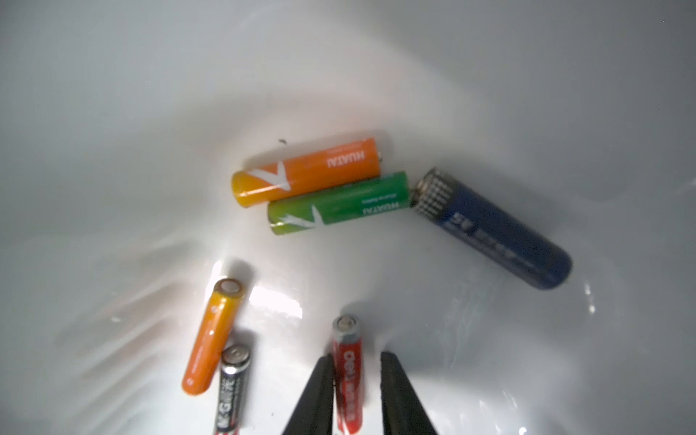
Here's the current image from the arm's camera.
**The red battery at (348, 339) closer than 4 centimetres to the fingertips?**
Yes

